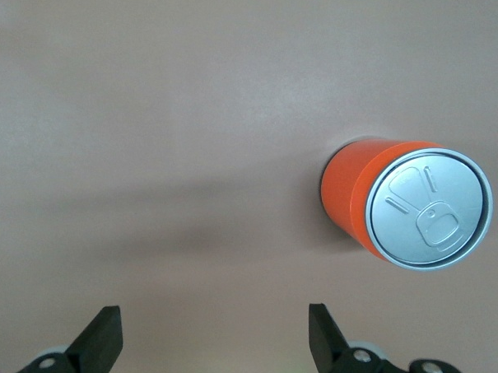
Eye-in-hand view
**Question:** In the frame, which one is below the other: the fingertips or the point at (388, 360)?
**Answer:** the point at (388, 360)

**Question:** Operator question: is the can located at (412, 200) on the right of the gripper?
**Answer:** yep

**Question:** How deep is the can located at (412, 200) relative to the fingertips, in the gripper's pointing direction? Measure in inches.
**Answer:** 9.8

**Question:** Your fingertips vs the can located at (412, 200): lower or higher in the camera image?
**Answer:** lower

